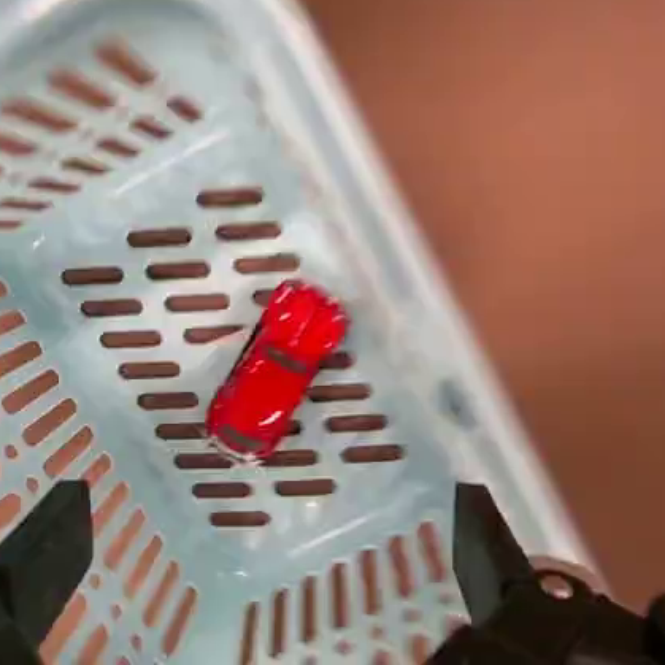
Which horizontal and vertical shift centers the end effector on the red toy car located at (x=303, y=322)? (in cm)
right 0.3 cm, up 1.3 cm
How much reach is still needed along the approach axis to get level with the red toy car? (in cm)
17.0 cm
